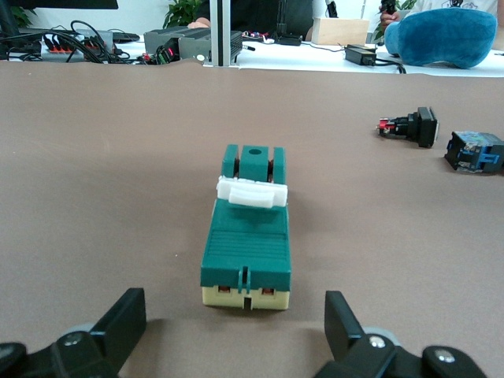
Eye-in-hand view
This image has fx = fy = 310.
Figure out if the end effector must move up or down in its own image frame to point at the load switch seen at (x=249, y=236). up
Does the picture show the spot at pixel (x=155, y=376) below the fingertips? yes
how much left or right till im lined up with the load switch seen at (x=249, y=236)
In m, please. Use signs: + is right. +0.008
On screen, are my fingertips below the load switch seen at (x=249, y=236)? yes
